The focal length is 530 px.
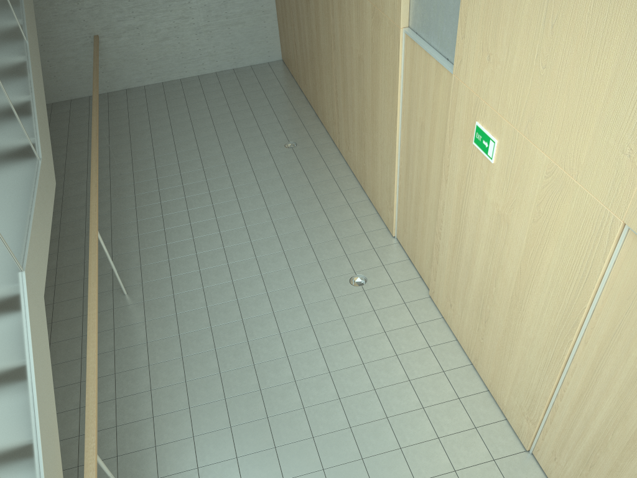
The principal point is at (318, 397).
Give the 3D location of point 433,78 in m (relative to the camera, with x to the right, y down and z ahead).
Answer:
(0.90, -2.50, 4.14)

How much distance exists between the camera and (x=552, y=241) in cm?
313

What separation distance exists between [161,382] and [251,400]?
901mm

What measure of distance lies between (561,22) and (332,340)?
9.77 feet

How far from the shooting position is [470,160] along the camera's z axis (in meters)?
3.84

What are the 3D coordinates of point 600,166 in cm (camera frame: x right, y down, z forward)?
(139, -113, 259)

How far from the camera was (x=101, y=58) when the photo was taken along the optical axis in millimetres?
8945

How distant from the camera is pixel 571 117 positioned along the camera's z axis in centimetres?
271

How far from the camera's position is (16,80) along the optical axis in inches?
167

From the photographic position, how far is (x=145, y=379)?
16.2ft

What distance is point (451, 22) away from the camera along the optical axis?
12.3ft

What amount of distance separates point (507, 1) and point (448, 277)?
2.13 meters

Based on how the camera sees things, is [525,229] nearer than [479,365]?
Yes

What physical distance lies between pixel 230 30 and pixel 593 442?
9397mm

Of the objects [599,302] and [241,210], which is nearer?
[599,302]

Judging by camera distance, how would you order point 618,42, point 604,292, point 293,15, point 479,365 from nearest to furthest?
point 618,42
point 604,292
point 479,365
point 293,15

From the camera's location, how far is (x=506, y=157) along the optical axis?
3380 mm

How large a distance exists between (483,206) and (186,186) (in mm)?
4653

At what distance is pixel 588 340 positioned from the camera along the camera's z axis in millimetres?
3081

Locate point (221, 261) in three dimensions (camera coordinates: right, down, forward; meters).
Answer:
(-1.10, -1.54, 5.99)

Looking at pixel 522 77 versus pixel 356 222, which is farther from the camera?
pixel 356 222

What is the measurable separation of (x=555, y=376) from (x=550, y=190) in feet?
3.79

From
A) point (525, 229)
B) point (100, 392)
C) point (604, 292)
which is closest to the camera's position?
point (604, 292)
